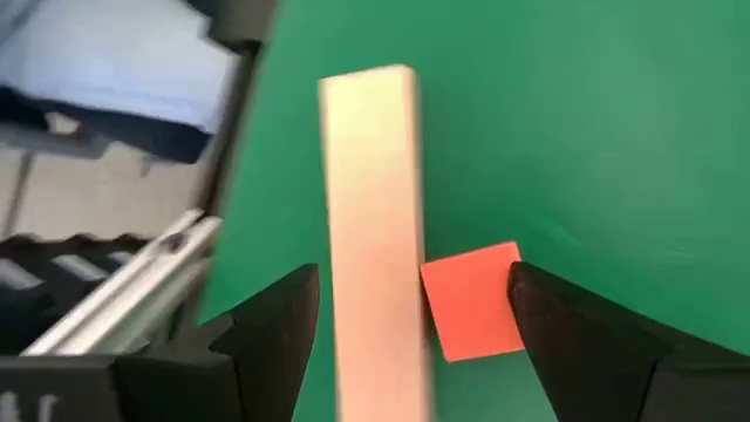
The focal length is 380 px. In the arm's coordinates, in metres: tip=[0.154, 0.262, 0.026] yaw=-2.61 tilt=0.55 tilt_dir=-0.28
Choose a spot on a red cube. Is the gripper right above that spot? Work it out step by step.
Red cube: pixel (471, 301)
Spot straight below the gripper: (420, 274)
Gap right in the picture ≈ 0.015 m
Gap up in the picture ≈ -0.008 m
Picture right, in the arm's axes = (cos(yaw), sin(yaw)) = (cos(-2.61), sin(-2.61)) = (-0.862, -0.507)
Picture up, in the arm's axes = (-sin(yaw), cos(yaw)) = (0.507, -0.862)
Move = gap right * picture right + gap up * picture up = 0.015 * (-0.862, -0.507) + (-0.008) * (0.507, -0.862) = (-0.017, -0.001) m
Goal = tip + move = (0.154, 0.262) + (-0.017, -0.001) = (0.137, 0.261) m
Length of the move = sqrt((-0.017)^2 + (-0.001)^2) = 0.017 m
Lined up (within 0.02 m)? 0.017 < 0.02, so yes
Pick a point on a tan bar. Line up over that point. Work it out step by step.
Tan bar: pixel (369, 235)
Spot straight below the gripper: (420, 274)
Gap right in the picture ≈ -0.016 m
Gap up in the picture ≈ 0.012 m
Picture right, in the arm's axes = (cos(yaw), sin(yaw)) = (cos(-2.61), sin(-2.61)) = (-0.862, -0.507)
Picture up, in the arm's axes = (-sin(yaw), cos(yaw)) = (0.507, -0.862)
Move = gap right * picture right + gap up * picture up = -0.016 * (-0.862, -0.507) + 0.012 * (0.507, -0.862) = (0.020, -0.002) m
Goal = tip + move = (0.154, 0.262) + (0.020, -0.002) = (0.174, 0.260) m
Length of the move = sqrt(0.020^2 + (-0.002)^2) = 0.02010 m
Lined up before the move (within 0.02 m)? 0.02010 >= 0.02, so no
